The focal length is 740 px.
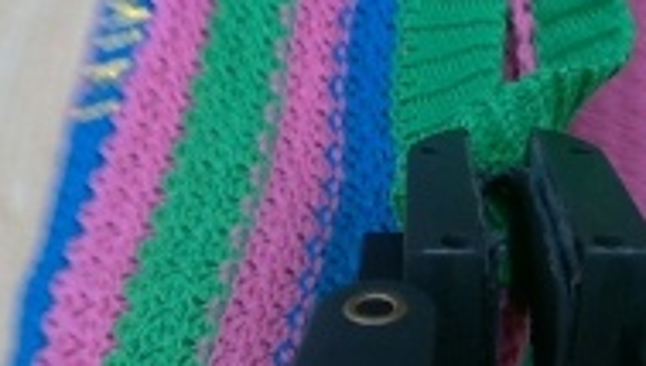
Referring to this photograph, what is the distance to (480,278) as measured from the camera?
0.078 metres

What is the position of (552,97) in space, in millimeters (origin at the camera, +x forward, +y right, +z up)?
(108, 35, 13)

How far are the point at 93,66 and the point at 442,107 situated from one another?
10.6 cm

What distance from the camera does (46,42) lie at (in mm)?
218

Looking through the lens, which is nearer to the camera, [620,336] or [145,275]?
[620,336]

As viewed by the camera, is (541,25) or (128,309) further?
(128,309)

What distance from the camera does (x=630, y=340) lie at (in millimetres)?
73

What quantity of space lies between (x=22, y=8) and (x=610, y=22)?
0.570 ft

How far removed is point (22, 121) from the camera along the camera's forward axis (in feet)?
0.686

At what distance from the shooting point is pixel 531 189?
9.6 centimetres

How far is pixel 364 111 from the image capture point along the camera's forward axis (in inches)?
5.59

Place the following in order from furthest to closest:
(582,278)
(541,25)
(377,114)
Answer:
(377,114)
(541,25)
(582,278)

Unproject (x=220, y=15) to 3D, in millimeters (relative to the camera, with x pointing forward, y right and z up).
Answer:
(165, -21, 36)

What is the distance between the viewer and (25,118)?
210 millimetres

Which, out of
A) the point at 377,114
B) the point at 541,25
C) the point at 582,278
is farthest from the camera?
the point at 377,114

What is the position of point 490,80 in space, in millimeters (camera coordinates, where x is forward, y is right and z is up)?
(122, 28, 17)

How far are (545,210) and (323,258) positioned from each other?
0.173 ft

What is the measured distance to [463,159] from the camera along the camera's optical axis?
0.098 meters

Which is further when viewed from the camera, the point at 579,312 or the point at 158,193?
the point at 158,193

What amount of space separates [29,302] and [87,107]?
4.9 cm

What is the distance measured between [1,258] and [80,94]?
0.146 ft

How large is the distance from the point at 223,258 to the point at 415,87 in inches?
1.83

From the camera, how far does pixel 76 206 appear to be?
0.583 ft
